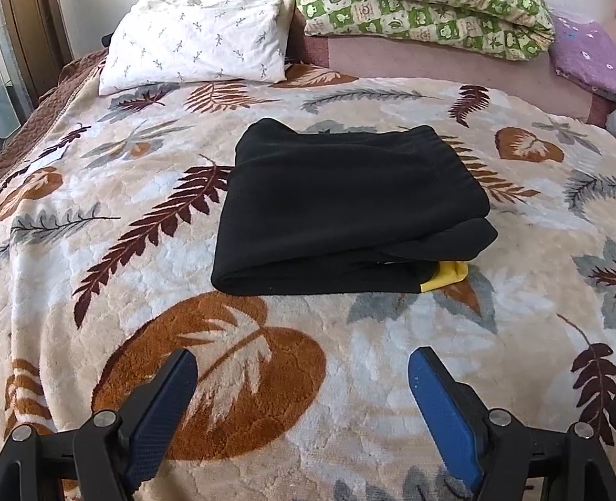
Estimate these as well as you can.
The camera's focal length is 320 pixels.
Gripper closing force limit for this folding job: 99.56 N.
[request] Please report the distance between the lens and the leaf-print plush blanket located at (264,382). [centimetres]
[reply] 17.2
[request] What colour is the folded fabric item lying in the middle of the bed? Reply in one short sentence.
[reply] The folded fabric item is black.
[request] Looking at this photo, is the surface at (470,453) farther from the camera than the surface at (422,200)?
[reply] no
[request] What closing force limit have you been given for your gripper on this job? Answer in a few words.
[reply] 99.56 N
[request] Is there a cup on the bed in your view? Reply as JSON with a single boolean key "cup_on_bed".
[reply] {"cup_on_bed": false}
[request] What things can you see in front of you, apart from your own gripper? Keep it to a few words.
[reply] Folded cloth, leaf-print blanket, pillows
